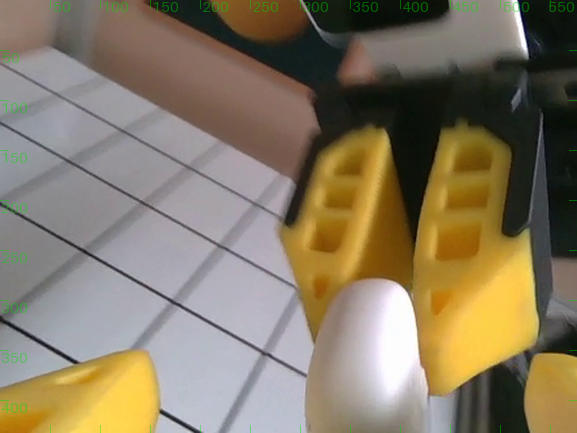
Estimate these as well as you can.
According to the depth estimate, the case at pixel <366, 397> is 0.094 metres from the camera.
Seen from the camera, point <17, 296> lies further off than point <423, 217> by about 0.334 metres.
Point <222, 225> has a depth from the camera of 0.617 metres.
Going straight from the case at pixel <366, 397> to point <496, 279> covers 0.039 metres.
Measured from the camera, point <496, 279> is 0.108 metres away.
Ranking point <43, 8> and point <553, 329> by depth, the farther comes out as point <43, 8>.
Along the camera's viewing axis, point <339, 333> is 0.102 metres out.
